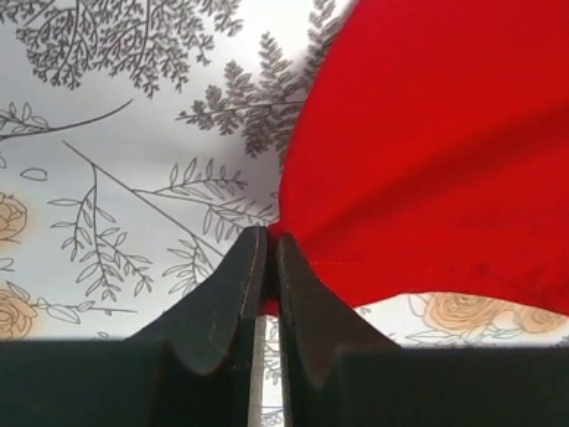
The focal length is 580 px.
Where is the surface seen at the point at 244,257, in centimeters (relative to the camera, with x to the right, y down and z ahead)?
(-0.8, 0.9, 12.1)

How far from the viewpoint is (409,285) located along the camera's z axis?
0.679ft

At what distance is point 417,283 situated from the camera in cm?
20.8

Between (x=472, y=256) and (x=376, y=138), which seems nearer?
(x=376, y=138)

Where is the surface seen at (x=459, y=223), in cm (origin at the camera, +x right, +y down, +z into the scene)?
(5.8, 0.3, 19.1)

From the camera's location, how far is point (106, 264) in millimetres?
181

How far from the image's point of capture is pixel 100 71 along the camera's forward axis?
0.144 meters

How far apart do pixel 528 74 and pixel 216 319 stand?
0.412ft

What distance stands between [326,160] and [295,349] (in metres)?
0.101

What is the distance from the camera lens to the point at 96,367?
3.3cm

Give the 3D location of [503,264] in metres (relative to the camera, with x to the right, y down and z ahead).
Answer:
(0.079, 0.018, 0.210)

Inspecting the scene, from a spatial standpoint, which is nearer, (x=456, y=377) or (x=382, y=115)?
(x=456, y=377)

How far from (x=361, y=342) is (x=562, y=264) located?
0.534 feet

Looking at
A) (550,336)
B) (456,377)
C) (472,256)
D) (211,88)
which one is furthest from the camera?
(550,336)

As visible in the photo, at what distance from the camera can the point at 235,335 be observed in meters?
0.082

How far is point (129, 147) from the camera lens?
159 millimetres

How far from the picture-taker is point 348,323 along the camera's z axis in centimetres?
8.7

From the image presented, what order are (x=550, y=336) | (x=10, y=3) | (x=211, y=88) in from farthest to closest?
1. (x=550, y=336)
2. (x=211, y=88)
3. (x=10, y=3)

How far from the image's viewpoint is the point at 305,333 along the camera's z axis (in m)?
0.082

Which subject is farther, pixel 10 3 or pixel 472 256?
pixel 472 256

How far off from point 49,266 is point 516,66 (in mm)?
152

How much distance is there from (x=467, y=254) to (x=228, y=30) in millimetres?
115

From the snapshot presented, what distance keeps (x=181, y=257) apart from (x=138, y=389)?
0.155m
